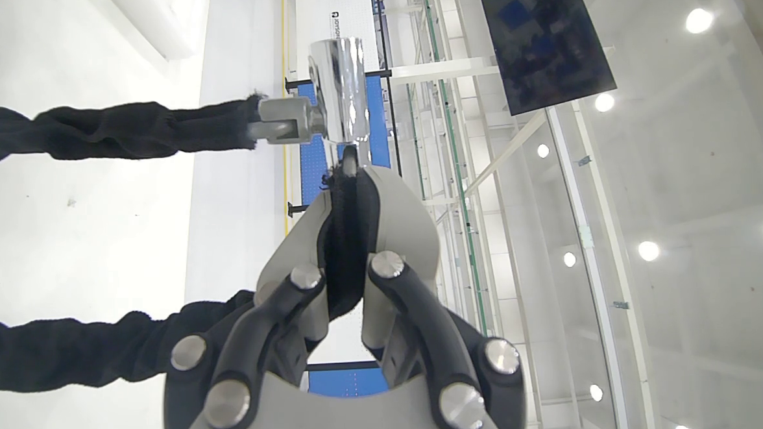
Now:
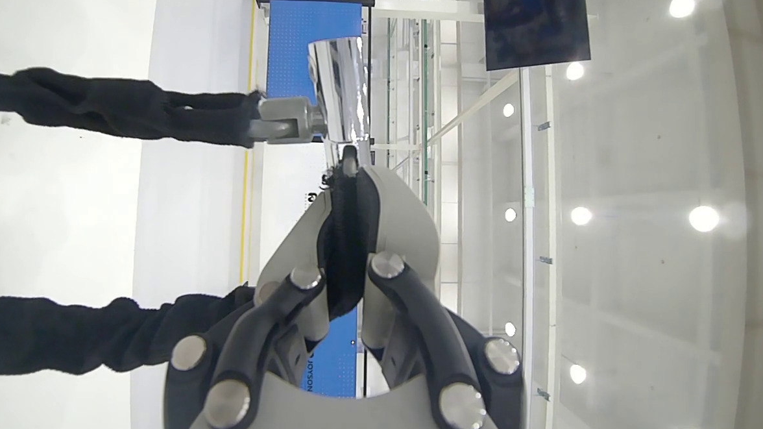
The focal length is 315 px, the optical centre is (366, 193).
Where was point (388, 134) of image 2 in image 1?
[422, 190]
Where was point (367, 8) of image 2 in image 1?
[385, 79]
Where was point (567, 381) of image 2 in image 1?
out of view
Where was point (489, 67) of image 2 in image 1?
[513, 112]
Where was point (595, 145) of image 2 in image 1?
[645, 172]
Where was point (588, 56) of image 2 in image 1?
[613, 86]
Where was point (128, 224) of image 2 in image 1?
[177, 295]
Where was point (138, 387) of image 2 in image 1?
out of view
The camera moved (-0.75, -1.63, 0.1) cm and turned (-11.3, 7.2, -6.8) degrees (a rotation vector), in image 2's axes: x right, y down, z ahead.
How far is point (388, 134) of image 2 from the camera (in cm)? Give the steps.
In image 1: (422, 190)
Lens distortion: small
Without the rotation = (422, 190) rotated by (11.3, -7.2, 6.8) degrees = (386, 132)
Parallax in x = 386 − 388 = -2 px, too small to triangulate
Depth ≈ 534.2 cm
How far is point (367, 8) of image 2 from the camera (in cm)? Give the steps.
In image 1: (385, 79)
Lens distortion: small
Without the rotation = (385, 79) rotated by (11.3, -7.2, 6.8) degrees = (364, 4)
Parallax in y = 4 − 8 = -4 px, too small to triangulate
Depth ≈ 277.9 cm
